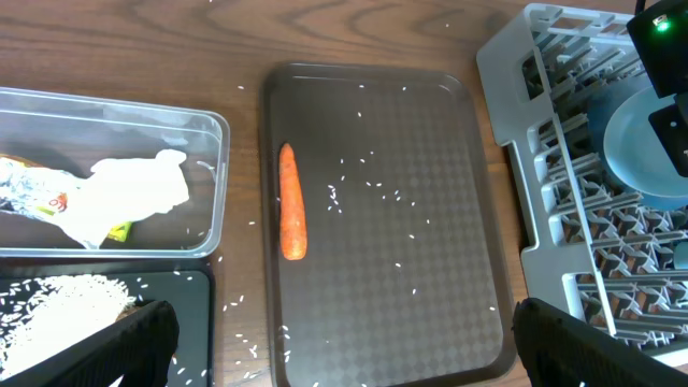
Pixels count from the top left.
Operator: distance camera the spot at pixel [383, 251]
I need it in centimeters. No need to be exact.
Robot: The range from the camera to the spot at pixel [383, 251] is 42 centimeters.
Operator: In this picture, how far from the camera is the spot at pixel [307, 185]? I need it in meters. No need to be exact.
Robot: In camera coordinates, the spot at pixel [307, 185] has a depth of 0.42 meters.
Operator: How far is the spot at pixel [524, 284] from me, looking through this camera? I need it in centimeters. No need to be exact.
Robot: Looking through the camera, the spot at pixel [524, 284] is about 46 centimeters away.
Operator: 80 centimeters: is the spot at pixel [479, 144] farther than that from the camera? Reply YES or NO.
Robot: NO
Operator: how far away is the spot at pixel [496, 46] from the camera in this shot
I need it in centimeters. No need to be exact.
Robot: The camera is separated from the spot at pixel [496, 46] by 51 centimeters.
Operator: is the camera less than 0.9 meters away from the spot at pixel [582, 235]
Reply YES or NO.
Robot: YES
